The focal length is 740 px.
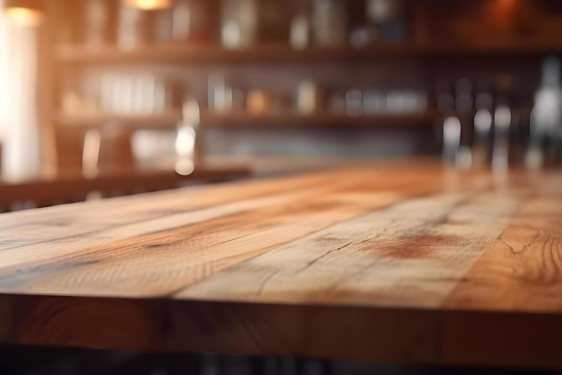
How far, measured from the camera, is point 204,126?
564 cm

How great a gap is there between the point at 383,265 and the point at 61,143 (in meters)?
3.10

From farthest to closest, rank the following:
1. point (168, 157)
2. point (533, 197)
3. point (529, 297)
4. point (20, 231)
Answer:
point (168, 157)
point (533, 197)
point (20, 231)
point (529, 297)

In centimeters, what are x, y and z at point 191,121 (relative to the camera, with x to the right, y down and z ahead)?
(-66, -48, 544)

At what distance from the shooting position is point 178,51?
5.48 meters

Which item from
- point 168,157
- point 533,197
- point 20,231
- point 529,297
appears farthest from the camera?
point 168,157

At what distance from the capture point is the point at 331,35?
5.25 m

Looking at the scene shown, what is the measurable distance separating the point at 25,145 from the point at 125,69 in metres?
1.00

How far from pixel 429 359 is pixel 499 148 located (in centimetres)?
334

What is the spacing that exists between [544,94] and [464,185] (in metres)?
3.19

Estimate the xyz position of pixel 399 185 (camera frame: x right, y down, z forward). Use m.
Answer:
(0.31, -0.01, 1.92)

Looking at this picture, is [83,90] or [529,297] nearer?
[529,297]

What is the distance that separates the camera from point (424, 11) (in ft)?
16.6

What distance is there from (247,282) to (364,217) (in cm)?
54

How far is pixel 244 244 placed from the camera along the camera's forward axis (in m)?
0.81

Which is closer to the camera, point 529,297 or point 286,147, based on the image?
point 529,297

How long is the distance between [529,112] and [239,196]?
384cm

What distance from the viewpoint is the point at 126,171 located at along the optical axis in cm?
291

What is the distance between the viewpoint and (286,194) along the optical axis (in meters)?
1.56

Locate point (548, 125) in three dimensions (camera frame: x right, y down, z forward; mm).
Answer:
(1573, -366, 4374)

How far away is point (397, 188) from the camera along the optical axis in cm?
178

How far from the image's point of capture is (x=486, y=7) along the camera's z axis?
5.12 metres

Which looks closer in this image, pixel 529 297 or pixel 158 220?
pixel 529 297
